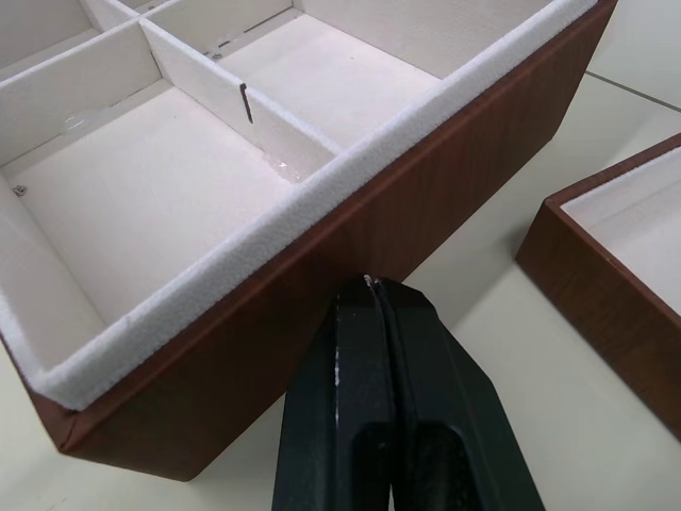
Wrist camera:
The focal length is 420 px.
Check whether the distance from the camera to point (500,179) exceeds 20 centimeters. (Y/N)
N
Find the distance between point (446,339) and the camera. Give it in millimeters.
70
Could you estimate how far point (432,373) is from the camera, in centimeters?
6.1
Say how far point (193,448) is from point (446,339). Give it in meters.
0.063
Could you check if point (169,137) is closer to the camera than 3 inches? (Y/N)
N
